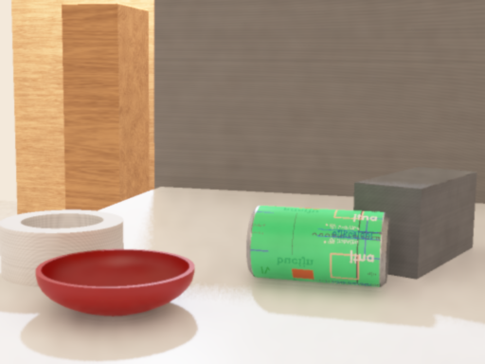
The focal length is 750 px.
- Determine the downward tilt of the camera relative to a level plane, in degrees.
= 8
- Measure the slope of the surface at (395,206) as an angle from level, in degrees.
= 90
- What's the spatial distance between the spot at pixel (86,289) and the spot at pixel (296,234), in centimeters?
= 20
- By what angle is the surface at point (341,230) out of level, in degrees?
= 52
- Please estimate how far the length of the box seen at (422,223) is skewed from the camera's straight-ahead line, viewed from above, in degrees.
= 34
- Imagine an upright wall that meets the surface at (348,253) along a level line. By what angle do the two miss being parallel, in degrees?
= 4
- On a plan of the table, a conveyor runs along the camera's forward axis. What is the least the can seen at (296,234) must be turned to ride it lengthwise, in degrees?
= 76
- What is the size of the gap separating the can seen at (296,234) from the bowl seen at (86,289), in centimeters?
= 6
